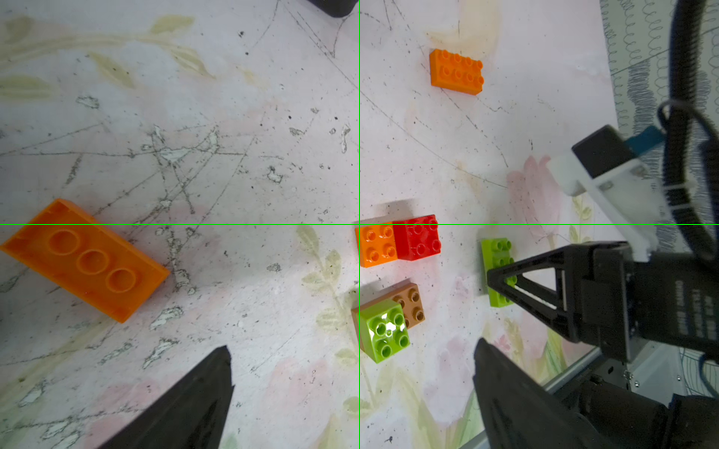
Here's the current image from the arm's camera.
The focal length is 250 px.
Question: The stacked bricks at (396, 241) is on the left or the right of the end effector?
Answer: Right

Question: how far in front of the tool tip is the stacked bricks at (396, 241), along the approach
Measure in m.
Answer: 0.123 meters

